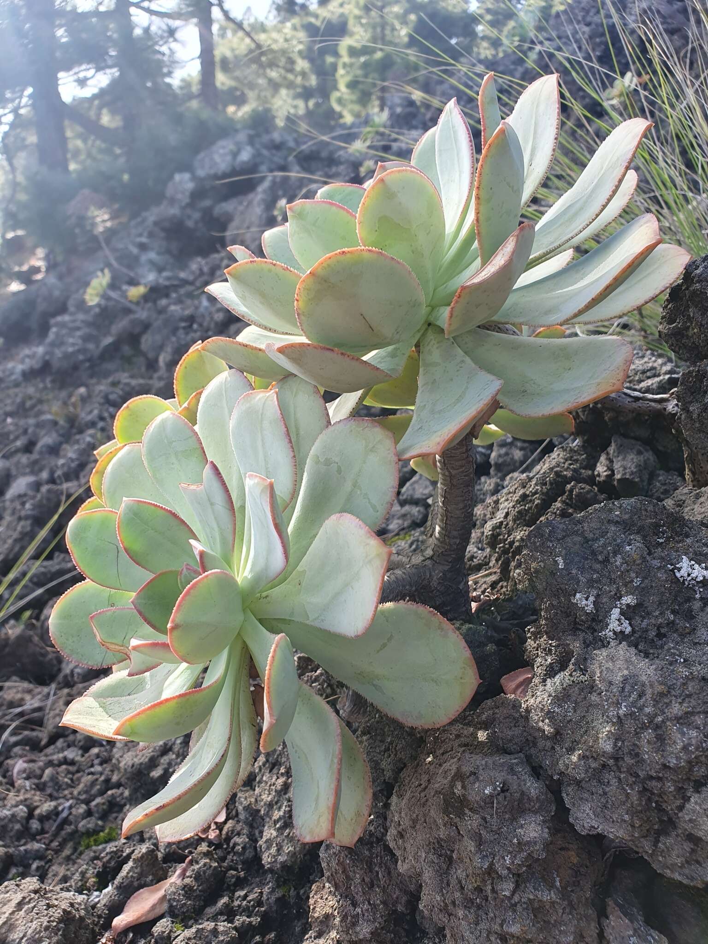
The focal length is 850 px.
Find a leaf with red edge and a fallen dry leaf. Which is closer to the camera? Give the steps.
Leaf with red edge: pixel (396, 662), depth ≈ 38.5 cm
Fallen dry leaf: pixel (147, 902), depth ≈ 48.3 cm
Depths: 38.5 < 48.3
Closer: leaf with red edge
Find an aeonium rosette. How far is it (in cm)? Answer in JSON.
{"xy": [456, 279], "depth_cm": 41.1}
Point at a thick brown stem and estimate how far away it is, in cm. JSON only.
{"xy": [444, 544], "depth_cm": 44.5}
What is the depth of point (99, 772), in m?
0.604
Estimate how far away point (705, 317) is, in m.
0.426
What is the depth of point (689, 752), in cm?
32.7
